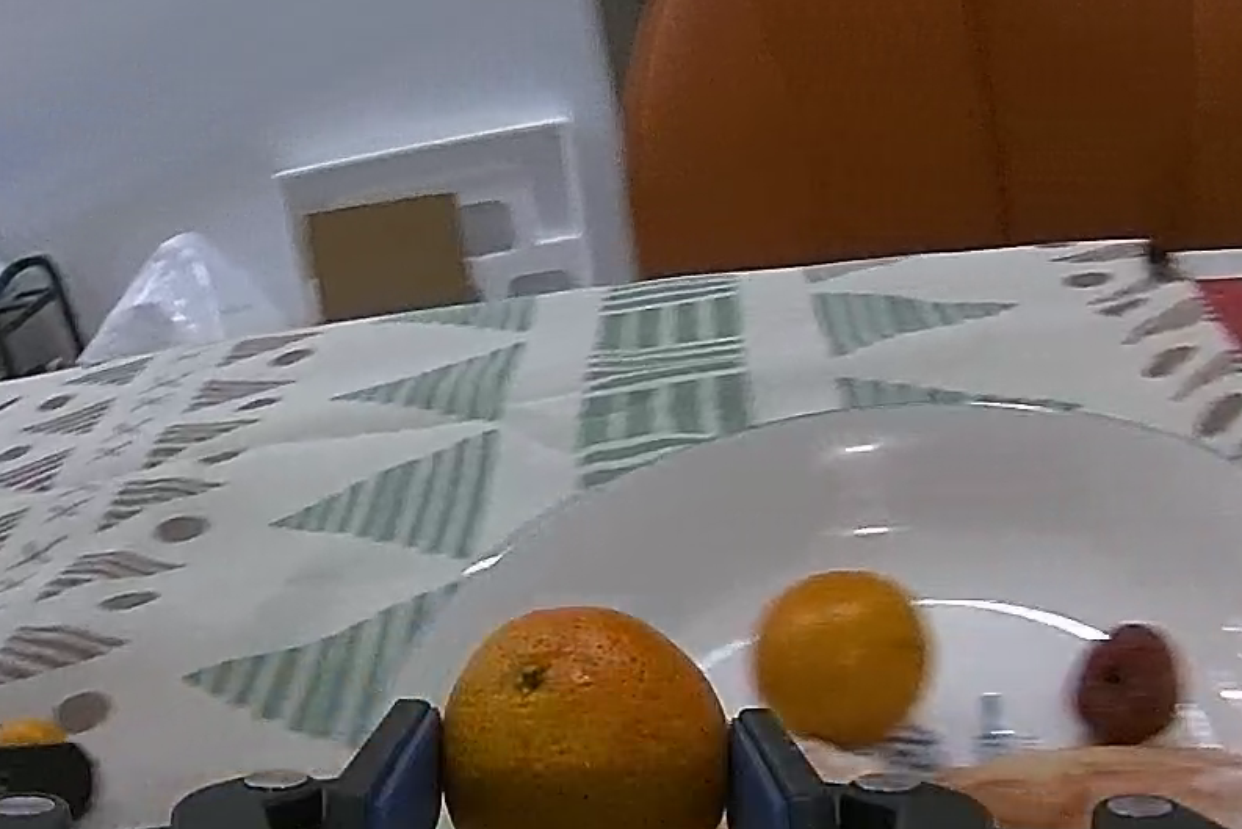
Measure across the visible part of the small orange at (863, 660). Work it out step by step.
Actual size: about 3.6 cm
Opposite edges: (757, 631), (924, 678)
Apparent size = sqrt((924 - 757)^2 + (678 - 631)^2) = 173 px
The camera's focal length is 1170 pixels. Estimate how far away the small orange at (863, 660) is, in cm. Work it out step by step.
Distance = focal length * actual size / apparent size = 1170 * 3.6 / 173 = 24.3 cm
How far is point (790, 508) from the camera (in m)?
0.285
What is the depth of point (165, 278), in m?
1.664
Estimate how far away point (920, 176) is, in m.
0.695
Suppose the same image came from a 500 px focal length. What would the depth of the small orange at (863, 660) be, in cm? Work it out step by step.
Distance = focal length * actual size / apparent size = 500 * 3.6 / 173 = 10.4 cm
